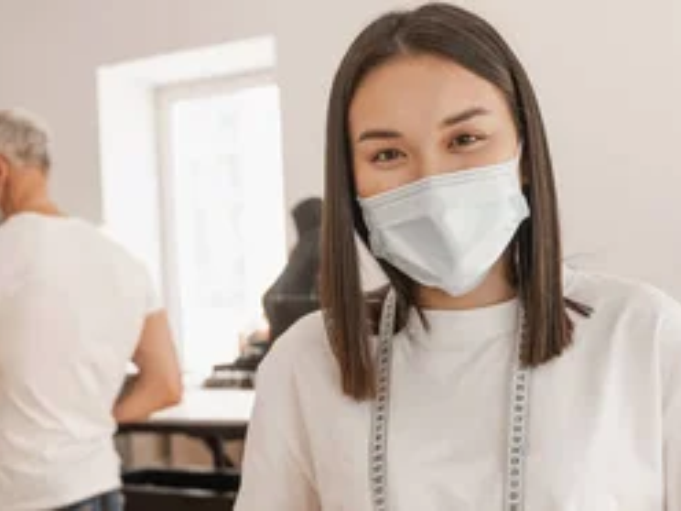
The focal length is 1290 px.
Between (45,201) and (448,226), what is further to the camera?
(45,201)

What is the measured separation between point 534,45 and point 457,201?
519cm

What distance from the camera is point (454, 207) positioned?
1085 mm

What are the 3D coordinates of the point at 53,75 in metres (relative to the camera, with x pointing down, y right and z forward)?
(-1.05, -1.66, 7.37)

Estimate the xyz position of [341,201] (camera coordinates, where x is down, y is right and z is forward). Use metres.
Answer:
(-0.05, 0.00, 1.15)

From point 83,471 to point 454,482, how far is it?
5.21ft

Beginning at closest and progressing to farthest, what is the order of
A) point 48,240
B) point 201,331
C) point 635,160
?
1. point 48,240
2. point 635,160
3. point 201,331

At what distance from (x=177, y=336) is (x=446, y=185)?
21.6 ft

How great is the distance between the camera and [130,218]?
7.41 m

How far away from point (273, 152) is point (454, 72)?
615 centimetres

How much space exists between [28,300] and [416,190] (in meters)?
1.54

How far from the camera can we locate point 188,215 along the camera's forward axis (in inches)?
300

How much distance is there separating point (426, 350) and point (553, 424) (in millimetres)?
130

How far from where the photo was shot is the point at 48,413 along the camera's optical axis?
2.51 metres

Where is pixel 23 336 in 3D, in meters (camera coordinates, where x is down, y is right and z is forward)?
(0.16, -0.62, 2.48)

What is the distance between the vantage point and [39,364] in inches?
98.1

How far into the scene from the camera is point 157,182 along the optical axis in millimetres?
7654

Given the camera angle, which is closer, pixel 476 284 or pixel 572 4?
pixel 476 284

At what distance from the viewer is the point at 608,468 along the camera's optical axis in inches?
43.2

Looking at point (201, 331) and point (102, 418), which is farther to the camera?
point (201, 331)

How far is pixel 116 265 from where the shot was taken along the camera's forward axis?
8.64 feet

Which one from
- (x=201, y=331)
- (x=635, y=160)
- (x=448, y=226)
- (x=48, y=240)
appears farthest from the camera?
(x=201, y=331)

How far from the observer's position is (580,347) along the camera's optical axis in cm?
113
